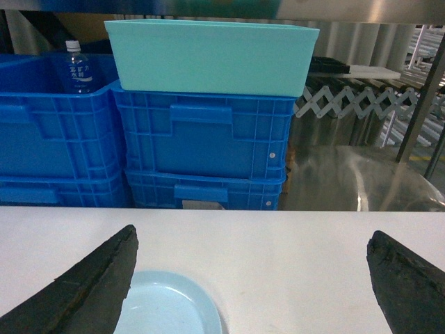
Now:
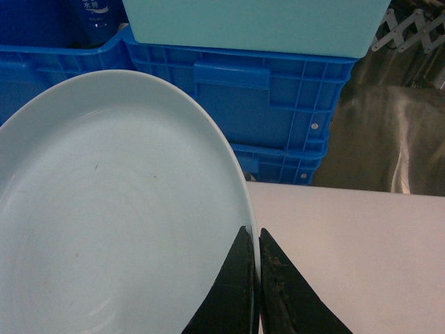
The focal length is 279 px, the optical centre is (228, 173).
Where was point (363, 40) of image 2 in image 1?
[299, 82]
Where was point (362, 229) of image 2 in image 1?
[324, 240]
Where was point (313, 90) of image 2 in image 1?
[267, 124]
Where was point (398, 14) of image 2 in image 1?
[332, 89]
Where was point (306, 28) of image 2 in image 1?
[256, 75]
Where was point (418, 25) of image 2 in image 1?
[349, 98]
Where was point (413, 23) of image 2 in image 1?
[345, 96]
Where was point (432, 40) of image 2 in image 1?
[362, 109]
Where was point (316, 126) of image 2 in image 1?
[273, 155]
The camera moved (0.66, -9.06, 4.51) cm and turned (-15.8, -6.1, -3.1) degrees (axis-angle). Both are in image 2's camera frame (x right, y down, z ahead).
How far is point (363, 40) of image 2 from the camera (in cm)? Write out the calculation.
Same point in image 1: (299, 82)
Lens distortion: small
Corrected for the turn = (299, 82) rotated by (15.8, 6.1, 3.1) degrees = (353, -14)
Shift in y = -14 − 40 = -54 px
Pixels from centre = -14 − 173 = -187 px
Depth = (focal length × move down − pixels from centre × move ahead) / shift = (279 × (-9.06) − (-187) × 4.51) / (-54) = (-2527.74 − (-843.37)) / (-54) = -1684.37 / (-54) = 31.2 cm
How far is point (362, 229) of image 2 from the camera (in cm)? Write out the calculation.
Same point in image 1: (324, 240)
Lens distortion: small
Corrected for the turn = (324, 240) rotated by (15.8, 6.1, 3.1) degrees = (353, 169)
Shift in y = 169 − 229 = -60 px
Pixels from centre = 169 − 173 = -4 px
Depth = (focal length × move down − pixels from centre × move ahead) / shift = (279 × (-9.06) − (-4) × 4.51) / (-60) = (-2527.74 − (-18.04)) / (-60) = -2509.7 / (-60) = 41.8 cm
